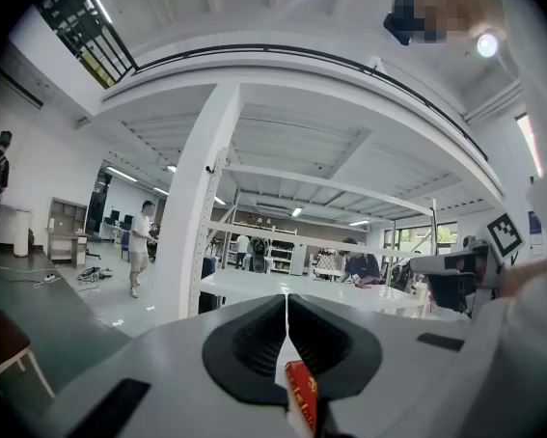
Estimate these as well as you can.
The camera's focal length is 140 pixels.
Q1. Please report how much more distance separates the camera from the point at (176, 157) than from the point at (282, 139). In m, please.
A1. about 0.96 m

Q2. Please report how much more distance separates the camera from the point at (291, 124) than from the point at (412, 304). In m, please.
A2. about 0.92 m

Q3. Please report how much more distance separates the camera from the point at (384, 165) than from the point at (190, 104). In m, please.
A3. about 0.50 m

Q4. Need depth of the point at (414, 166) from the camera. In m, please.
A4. about 1.74 m

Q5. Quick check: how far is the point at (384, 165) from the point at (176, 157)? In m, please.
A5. about 4.35 m

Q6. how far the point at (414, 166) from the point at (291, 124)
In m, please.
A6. about 2.12 m

